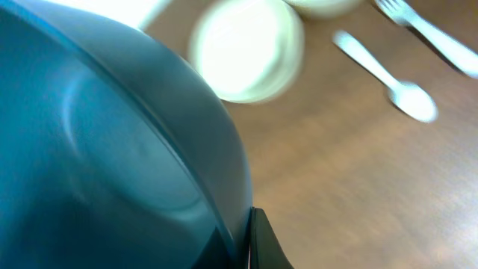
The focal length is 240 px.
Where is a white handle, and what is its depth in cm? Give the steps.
Location: (347, 43)
Edges: (336, 33), (395, 85)
Span in pixels = sqrt((395 - 336)**2 + (85 - 33)**2) = 79 px
Physical span ~ 11.4 cm
Depth = focal length * physical span / span in pixels = 240 * 11.4 / 79 = 34.6 cm
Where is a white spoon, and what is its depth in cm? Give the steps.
Location: (412, 100)
Edges: (334, 40), (436, 117)
Span in pixels = sqrt((436 - 334)**2 + (117 - 40)**2) = 128 px
Physical span ~ 16.8 cm
Depth = focal length * physical span / span in pixels = 240 * 16.8 / 128 = 31.5 cm
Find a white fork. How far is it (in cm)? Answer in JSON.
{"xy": [465, 54], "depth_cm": 28.8}
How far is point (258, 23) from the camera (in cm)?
40.9
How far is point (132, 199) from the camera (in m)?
0.142
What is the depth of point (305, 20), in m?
0.386
